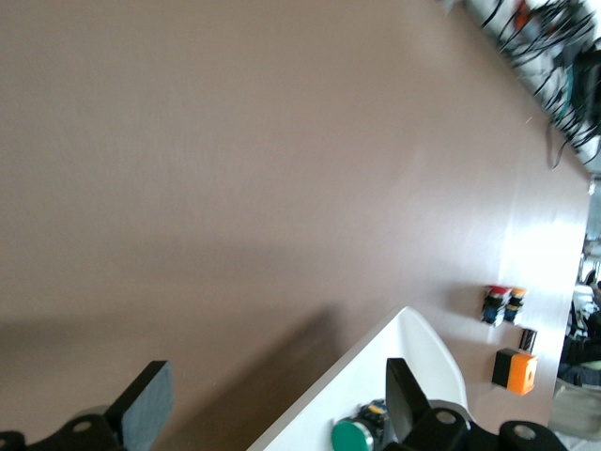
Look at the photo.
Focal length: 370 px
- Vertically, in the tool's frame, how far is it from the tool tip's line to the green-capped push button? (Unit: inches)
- 5 inches down
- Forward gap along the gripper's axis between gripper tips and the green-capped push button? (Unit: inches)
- About 6 inches
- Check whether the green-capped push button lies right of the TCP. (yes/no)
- Yes
